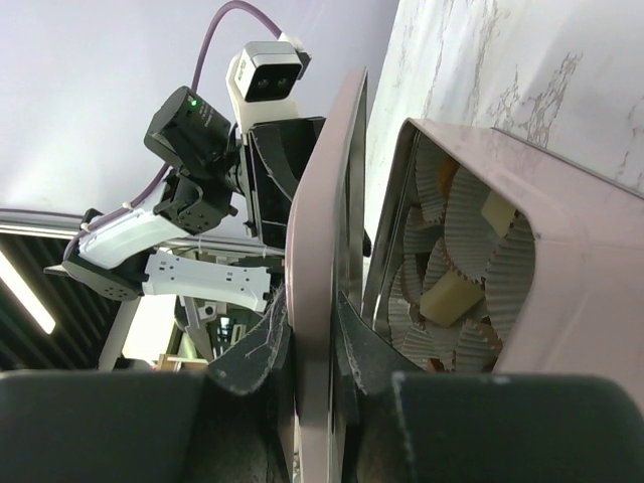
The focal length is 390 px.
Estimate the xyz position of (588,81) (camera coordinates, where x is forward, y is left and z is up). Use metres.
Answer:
(0.170, -0.117, 0.071)

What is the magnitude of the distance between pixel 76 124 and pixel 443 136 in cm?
83.8

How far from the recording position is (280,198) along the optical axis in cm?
32.7

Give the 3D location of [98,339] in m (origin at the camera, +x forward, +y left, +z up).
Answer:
(3.930, 2.233, -0.974)

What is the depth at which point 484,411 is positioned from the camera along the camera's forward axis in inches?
1.27

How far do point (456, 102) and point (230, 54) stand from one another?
19.54 inches

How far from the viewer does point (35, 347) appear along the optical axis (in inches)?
124.27

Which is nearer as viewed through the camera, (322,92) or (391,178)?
(391,178)

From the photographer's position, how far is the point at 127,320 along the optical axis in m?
4.065

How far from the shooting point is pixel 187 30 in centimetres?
64.8

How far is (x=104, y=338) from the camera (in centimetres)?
399.8

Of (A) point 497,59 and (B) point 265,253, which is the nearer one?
(A) point 497,59

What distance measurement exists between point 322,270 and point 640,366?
0.103 m

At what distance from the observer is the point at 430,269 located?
0.777ft

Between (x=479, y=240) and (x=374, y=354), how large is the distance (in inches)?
5.67

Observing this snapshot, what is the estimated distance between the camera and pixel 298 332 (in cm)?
10.2

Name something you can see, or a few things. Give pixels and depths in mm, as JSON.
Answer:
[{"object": "tin", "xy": [574, 262], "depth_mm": 102}]

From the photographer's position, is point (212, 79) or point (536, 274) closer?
point (536, 274)
